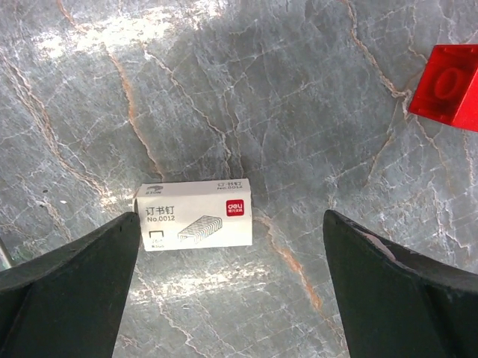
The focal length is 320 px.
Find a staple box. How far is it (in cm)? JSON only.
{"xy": [194, 212], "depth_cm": 15.1}
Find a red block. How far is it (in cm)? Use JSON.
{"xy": [473, 72], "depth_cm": 12.3}
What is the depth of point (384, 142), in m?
0.164
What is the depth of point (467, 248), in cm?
19.3
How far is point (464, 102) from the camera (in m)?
0.126
